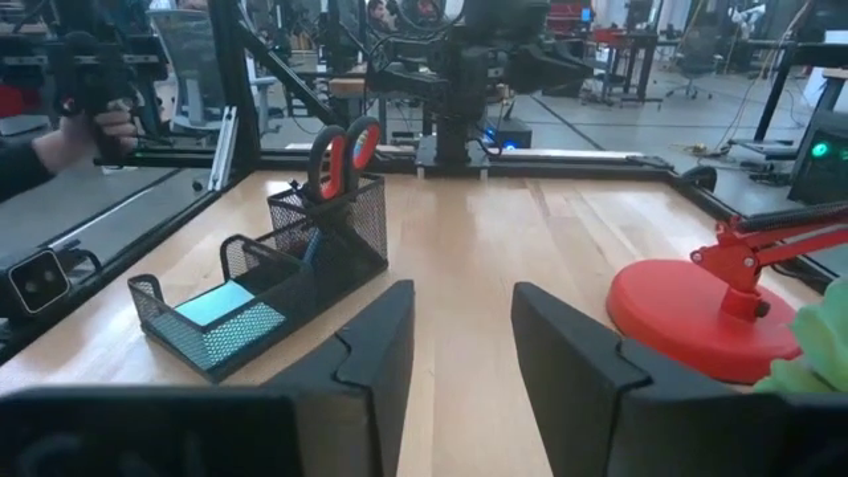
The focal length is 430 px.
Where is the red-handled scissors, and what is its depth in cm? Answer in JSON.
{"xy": [351, 143], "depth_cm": 34.8}
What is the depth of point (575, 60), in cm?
56.4
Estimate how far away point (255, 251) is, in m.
0.398
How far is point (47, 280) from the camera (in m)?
0.367
